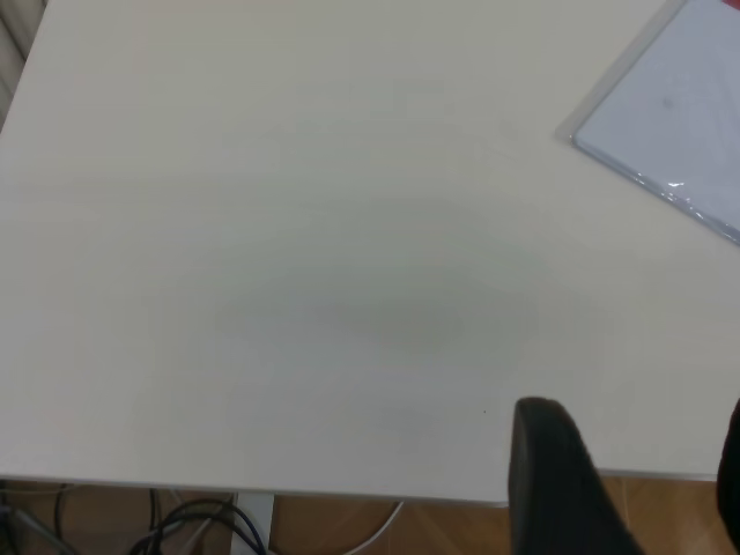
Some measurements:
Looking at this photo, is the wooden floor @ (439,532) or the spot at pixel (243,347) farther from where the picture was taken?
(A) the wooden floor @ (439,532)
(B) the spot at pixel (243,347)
A
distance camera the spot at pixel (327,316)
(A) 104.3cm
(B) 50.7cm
B
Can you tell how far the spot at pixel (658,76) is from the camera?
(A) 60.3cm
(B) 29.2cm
A
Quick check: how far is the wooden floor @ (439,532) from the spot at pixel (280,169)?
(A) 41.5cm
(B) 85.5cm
B
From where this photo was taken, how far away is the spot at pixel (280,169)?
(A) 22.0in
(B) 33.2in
A
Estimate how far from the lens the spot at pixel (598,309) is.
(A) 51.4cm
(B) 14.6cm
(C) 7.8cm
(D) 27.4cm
A
